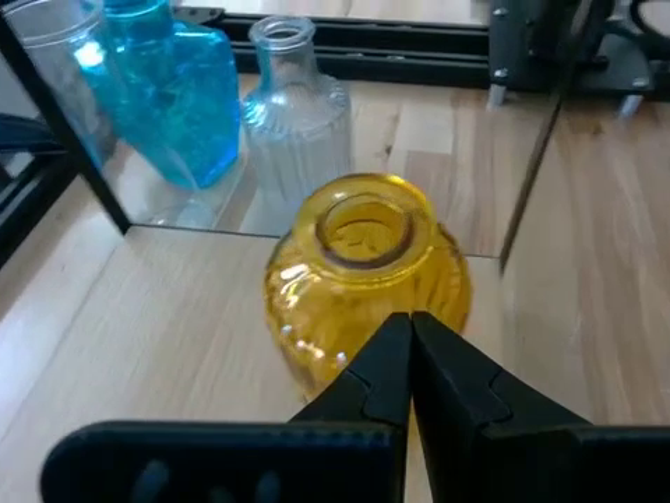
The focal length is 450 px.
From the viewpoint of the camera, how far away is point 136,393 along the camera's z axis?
196 millimetres

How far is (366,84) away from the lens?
40.4 centimetres

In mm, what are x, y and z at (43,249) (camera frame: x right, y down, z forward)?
(-191, -1, 313)

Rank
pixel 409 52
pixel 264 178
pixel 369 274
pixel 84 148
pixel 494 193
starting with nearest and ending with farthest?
pixel 369 274, pixel 84 148, pixel 264 178, pixel 494 193, pixel 409 52

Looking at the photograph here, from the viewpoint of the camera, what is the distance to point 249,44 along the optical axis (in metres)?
0.434

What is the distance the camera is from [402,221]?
0.416 ft

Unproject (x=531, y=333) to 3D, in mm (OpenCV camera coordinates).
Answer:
(108, 45, 240)

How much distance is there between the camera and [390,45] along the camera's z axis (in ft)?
1.381

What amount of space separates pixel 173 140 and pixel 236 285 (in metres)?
0.118

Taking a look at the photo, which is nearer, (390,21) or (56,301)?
(56,301)

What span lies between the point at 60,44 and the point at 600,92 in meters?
0.361

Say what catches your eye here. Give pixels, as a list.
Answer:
- round amber glass vase (365, 285)

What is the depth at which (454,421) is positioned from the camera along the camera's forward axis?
6.7cm

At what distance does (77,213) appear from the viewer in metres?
0.332

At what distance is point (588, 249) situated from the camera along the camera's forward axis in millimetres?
271

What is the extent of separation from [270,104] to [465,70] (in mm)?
221

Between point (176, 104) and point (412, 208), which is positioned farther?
point (176, 104)

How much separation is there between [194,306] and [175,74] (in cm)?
13.9
